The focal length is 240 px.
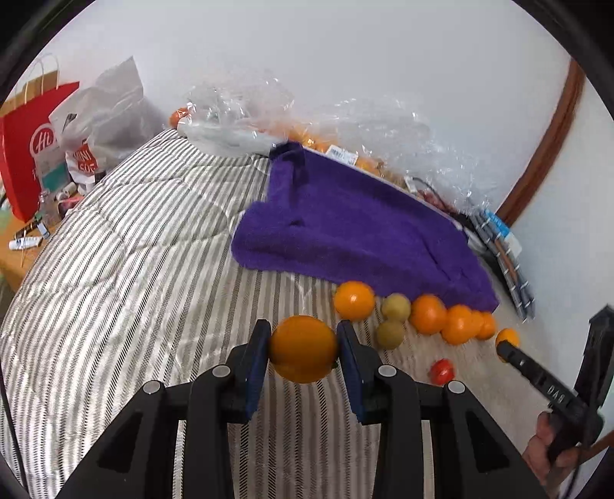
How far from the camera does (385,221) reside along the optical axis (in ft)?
1.079

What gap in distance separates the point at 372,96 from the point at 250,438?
1.875 feet

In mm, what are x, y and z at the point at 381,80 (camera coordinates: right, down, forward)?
(166, -396, 366)

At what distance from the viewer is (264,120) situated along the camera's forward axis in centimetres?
28.6

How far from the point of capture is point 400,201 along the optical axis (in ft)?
1.210

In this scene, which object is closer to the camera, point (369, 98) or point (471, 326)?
point (471, 326)

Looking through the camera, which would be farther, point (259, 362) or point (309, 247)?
point (309, 247)

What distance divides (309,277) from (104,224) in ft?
0.656

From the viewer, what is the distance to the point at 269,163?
332mm

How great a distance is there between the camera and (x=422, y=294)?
0.217m

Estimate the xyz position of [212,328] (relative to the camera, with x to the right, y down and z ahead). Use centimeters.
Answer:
(-6.0, 4.1, 14.3)

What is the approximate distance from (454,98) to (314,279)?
571 millimetres

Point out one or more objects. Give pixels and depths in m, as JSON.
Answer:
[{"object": "orange", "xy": [303, 348], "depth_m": 0.099}]

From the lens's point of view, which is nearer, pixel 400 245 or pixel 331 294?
pixel 331 294

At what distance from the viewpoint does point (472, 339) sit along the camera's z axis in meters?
0.234

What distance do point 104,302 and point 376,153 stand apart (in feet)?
1.671

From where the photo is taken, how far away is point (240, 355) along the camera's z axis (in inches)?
3.42

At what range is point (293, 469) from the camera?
0.321ft
